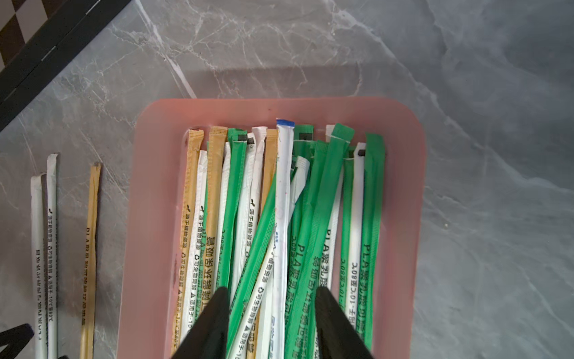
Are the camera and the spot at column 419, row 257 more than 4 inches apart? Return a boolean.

True

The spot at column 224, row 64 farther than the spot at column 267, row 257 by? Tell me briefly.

1.0 inches, approximately.

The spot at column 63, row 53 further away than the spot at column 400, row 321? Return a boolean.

True

